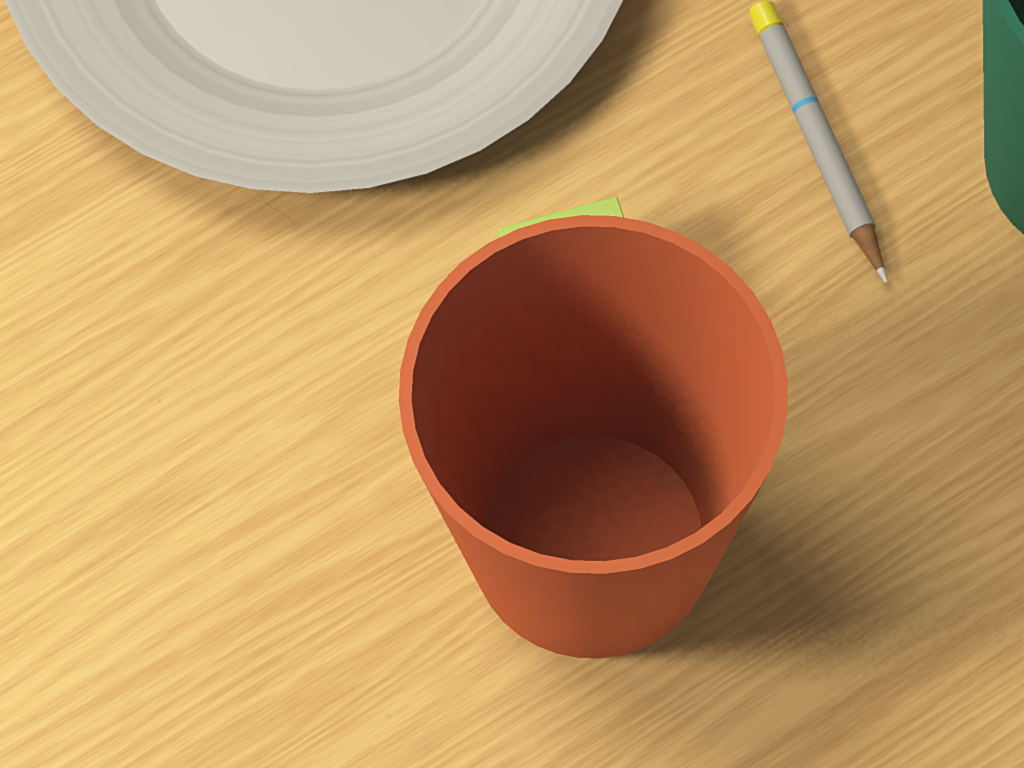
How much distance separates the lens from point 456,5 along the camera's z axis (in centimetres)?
90.9

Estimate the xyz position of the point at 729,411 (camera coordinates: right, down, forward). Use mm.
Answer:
(54, 7, 799)

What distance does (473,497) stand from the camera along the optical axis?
0.833 m

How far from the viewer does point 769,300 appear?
0.875 m

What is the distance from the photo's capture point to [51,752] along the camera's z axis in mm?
829

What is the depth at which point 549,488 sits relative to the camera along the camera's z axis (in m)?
0.851

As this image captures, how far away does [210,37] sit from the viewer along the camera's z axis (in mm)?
906

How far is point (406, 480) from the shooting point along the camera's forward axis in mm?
857

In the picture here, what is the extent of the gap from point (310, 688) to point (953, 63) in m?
0.253

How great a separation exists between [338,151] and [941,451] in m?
0.183

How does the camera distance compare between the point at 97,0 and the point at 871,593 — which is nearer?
the point at 871,593

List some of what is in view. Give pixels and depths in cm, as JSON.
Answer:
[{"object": "pen", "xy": [817, 131], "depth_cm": 88.7}]

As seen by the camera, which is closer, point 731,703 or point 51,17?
point 731,703

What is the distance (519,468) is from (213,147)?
123mm

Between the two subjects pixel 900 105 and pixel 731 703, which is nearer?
pixel 731 703

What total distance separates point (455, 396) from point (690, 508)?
0.280ft

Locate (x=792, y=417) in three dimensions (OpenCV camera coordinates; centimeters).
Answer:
(7.5, 0.9, 86.2)

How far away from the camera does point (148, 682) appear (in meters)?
0.836
